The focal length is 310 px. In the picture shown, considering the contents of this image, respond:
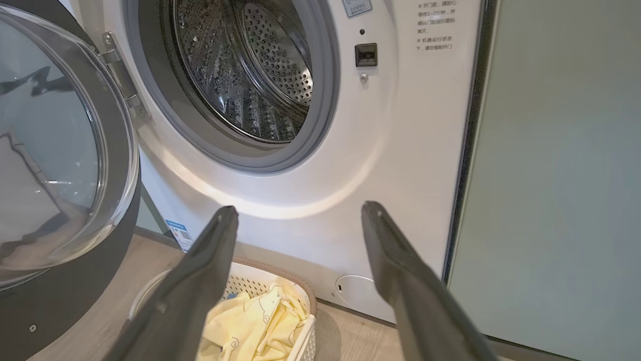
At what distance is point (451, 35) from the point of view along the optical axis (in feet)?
0.806

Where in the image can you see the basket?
(305, 358)

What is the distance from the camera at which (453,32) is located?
244 mm

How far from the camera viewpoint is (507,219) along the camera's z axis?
0.329m

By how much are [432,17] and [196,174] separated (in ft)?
1.471

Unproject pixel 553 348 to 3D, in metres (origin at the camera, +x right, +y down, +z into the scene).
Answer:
(0.318, 0.230, 0.423)

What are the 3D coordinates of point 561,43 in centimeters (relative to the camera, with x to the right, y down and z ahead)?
(17.6, -10.0, 22.4)

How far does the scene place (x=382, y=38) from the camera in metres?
0.284

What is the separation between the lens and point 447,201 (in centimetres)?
34.4

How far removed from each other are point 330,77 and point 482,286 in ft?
1.062

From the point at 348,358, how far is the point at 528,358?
28.5 centimetres

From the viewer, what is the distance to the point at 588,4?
20.4 cm

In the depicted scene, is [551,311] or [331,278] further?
[331,278]

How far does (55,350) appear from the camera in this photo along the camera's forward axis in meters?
0.607

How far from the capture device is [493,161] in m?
0.297

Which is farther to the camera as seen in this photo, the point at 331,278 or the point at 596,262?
the point at 331,278

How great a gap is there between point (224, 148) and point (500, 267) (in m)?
0.413

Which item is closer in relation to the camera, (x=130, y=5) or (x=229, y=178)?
(x=130, y=5)
